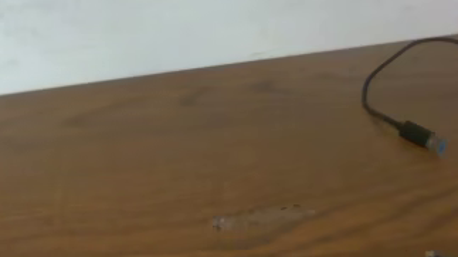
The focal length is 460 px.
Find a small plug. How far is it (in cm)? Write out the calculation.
Position in the image: (416, 134)
Opposite edges: (400, 126), (443, 148)
Span in pixels = sqrt((443 - 400)^2 + (148 - 126)^2) = 48 px
Actual span ≈ 4.0 cm
Depth = focal length * actual span / span in pixels = 460 * 4.0 / 48 = 38.3 cm
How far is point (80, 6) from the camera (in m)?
0.57
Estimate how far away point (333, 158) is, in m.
0.41
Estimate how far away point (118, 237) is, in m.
0.36
